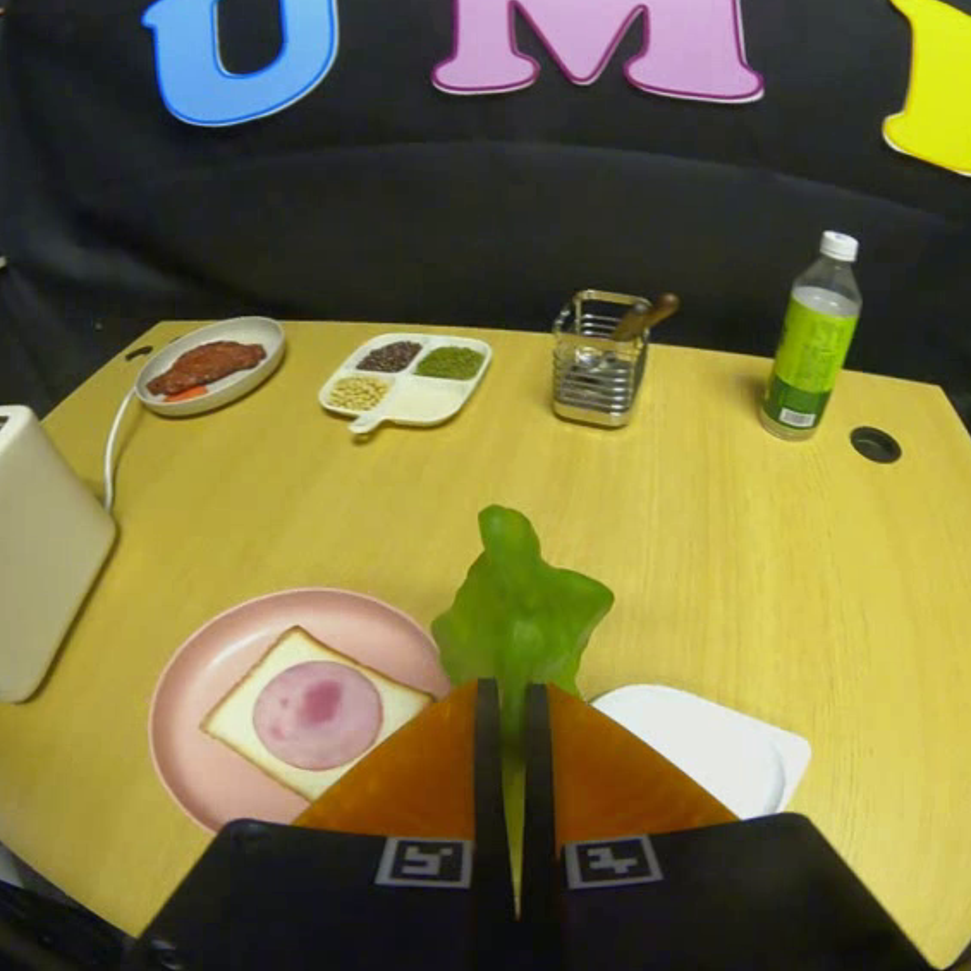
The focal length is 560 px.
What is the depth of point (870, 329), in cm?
61.7
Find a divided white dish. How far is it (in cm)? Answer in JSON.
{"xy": [406, 380], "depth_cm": 55.6}
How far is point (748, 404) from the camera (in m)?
0.52
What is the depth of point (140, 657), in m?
0.32
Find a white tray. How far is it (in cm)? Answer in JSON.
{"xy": [720, 743], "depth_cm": 26.4}
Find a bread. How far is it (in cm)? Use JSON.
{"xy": [263, 743], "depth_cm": 24.8}
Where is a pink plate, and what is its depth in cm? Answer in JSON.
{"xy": [201, 700], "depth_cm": 27.8}
